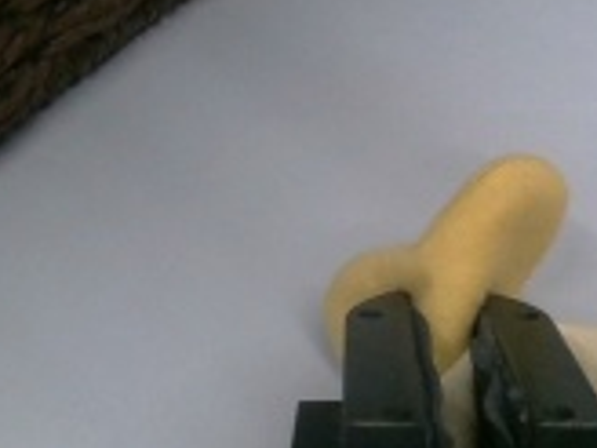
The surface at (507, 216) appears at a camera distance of 9.7 centimeters.
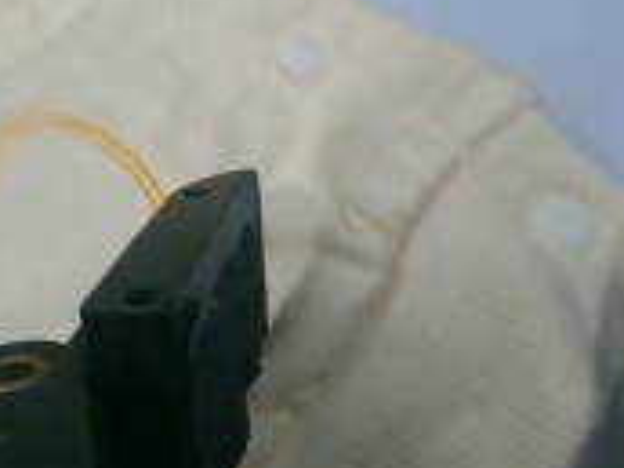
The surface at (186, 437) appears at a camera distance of 7.6 centimeters.
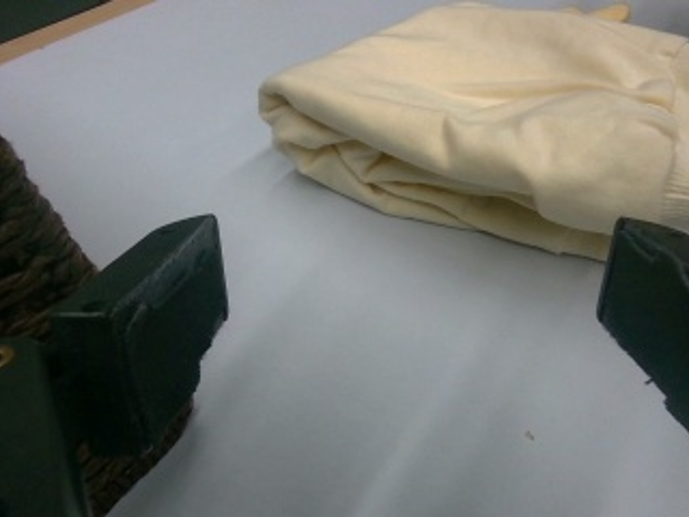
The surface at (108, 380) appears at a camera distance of 6.7 centimeters.
